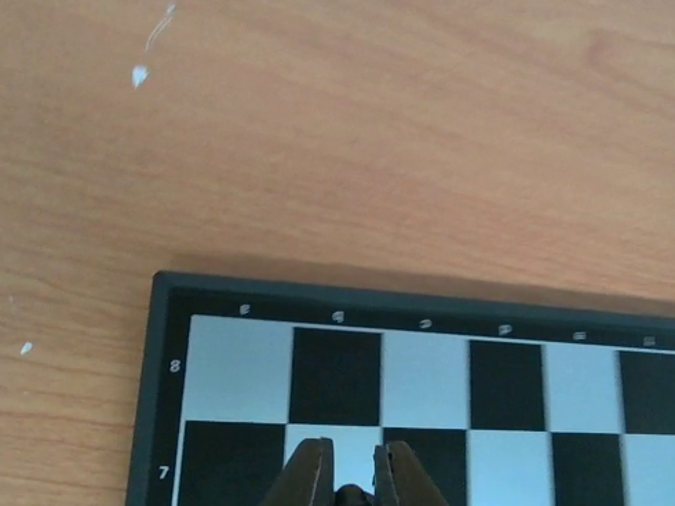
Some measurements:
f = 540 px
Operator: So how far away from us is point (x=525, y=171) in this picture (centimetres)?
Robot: Looks like 23.9cm.
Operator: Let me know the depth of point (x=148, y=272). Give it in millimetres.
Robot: It's roughly 191mm from the lens.
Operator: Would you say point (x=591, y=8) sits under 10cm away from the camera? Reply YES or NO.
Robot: NO
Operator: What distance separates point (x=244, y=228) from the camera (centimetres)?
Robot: I'd say 20.3cm.
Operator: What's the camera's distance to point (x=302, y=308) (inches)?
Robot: Looks like 7.2in.
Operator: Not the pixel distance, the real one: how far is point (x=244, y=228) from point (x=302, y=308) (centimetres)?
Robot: About 4.2cm, straight-line.
